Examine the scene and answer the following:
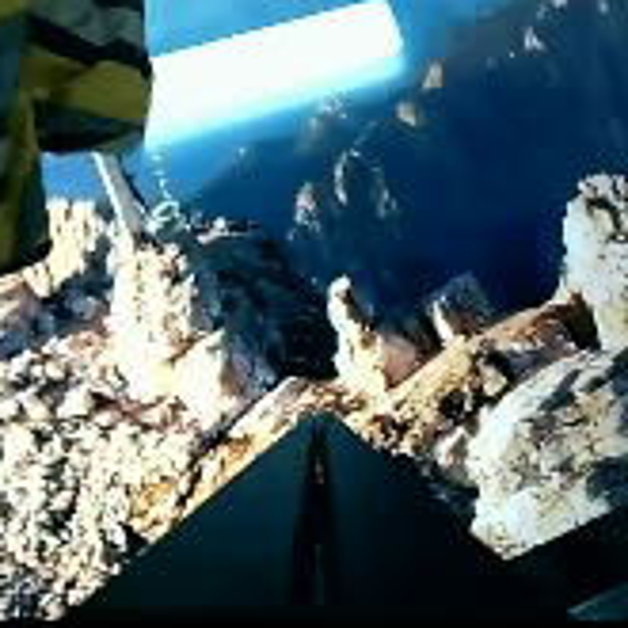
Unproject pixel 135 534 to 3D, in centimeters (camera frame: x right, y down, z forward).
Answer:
(-8.7, 10.7, 44.3)

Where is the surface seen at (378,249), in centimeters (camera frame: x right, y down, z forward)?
(3.5, -3.5, 49.9)

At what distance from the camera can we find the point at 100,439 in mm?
449

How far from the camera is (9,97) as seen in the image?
0.45 m

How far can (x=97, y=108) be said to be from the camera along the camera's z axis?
0.48 meters

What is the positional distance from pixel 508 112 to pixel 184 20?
7.47 inches

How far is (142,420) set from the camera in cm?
45.6

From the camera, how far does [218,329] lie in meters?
0.47

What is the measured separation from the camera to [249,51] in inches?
19.63

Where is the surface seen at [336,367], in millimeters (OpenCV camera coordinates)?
(12, 28, 486)

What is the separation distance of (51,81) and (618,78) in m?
0.33

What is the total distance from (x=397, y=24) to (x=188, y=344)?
0.713 feet

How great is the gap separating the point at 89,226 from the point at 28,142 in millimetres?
53

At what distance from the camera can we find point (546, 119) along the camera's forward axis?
21.01 inches

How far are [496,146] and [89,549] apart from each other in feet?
1.02

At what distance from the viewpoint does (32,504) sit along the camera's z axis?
0.44 meters

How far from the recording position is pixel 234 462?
464 millimetres

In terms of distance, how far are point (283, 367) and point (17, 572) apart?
164 millimetres
